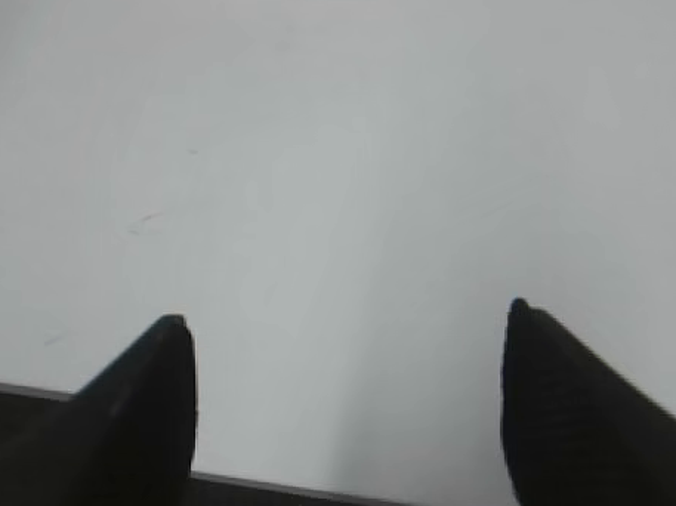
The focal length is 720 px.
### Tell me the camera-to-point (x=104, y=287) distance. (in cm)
36.3 centimetres

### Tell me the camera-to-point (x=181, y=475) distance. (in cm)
11.3 centimetres

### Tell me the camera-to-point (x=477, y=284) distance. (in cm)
35.5 centimetres

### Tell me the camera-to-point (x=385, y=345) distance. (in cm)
34.3 centimetres

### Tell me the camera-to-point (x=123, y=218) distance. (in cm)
38.1 centimetres

